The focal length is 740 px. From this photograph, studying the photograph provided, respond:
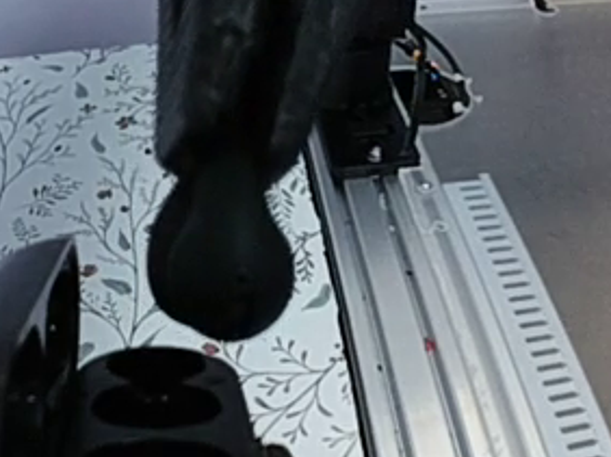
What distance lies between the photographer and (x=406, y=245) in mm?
497

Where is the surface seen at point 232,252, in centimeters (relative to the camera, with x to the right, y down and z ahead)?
(-0.7, 0.2, 7.0)

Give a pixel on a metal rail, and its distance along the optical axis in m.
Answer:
[488, 330], 0.437 m

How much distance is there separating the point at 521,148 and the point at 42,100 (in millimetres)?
424

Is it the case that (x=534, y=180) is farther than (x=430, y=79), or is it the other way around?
(x=430, y=79)

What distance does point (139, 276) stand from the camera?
18.70 inches

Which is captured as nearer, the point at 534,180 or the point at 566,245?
the point at 566,245

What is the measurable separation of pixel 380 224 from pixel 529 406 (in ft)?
0.559

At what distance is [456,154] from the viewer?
0.573m

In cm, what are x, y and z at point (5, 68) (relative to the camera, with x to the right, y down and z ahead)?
(-30.3, -16.0, 69.3)

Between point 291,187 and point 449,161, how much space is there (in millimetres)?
126

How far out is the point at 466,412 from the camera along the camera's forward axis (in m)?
0.396

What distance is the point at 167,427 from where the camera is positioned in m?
0.088

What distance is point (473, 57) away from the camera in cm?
68.7

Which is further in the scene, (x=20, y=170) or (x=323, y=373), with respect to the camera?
(x=20, y=170)

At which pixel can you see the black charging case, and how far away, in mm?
(148,455), 83 mm

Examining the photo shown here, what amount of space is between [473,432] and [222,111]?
0.351m

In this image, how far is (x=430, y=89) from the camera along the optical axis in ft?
2.078

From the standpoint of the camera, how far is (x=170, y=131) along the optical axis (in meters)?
0.075
